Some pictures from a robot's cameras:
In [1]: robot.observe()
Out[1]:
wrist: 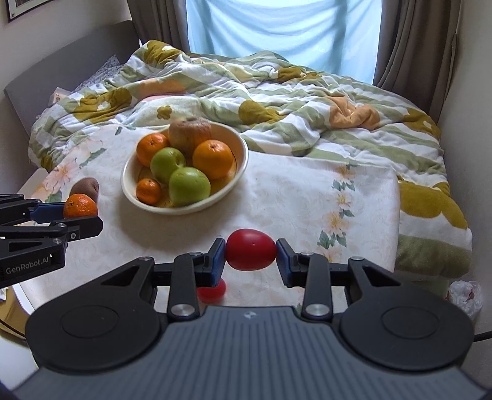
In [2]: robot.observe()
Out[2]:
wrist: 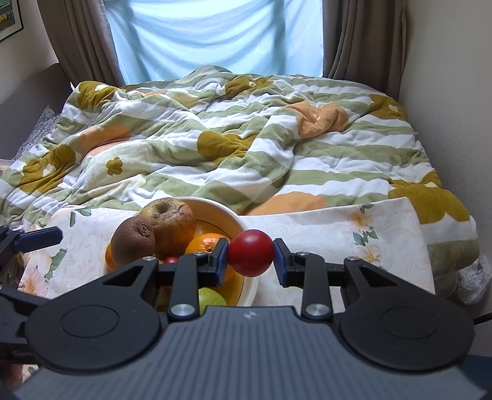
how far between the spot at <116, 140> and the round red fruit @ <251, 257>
32.7 inches.

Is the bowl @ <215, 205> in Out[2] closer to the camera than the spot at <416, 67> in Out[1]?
Yep.

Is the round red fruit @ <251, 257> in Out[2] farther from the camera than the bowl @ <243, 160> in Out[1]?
Nope.

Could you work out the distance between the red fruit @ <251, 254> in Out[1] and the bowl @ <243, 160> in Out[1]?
8.0 inches.

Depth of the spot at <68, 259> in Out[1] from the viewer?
9.7 inches.

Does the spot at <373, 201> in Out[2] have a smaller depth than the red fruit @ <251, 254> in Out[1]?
Nope.

